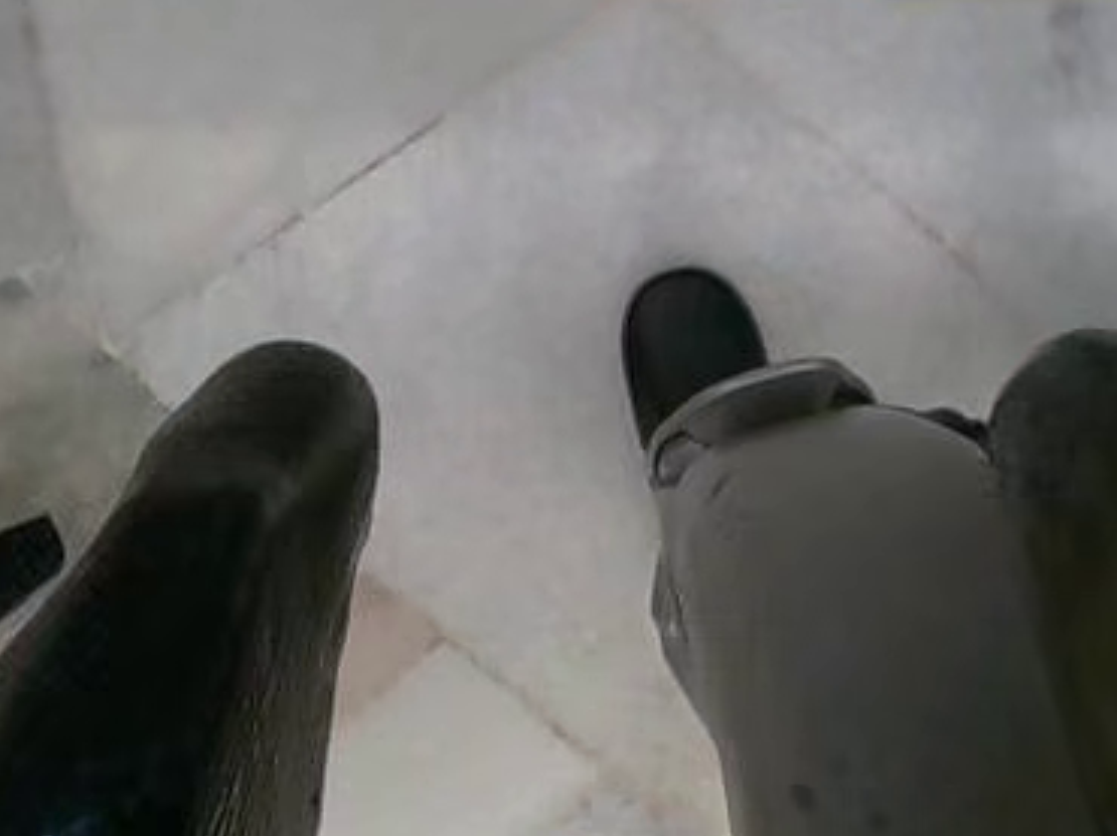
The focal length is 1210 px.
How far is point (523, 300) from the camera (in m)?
0.596
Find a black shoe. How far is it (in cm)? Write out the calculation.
Position in the image: (695, 339)
Endpoints: (626, 376), (742, 299)
Span in pixels = √((742 - 626)² + (376 - 299)²) = 139 px
Actual span ≈ 6.6 cm
Depth = focal length × actual span / span in pixels = 1210 × 6.6 / 139 = 57.5 cm
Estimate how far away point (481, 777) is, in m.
0.631
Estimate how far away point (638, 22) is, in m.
0.575
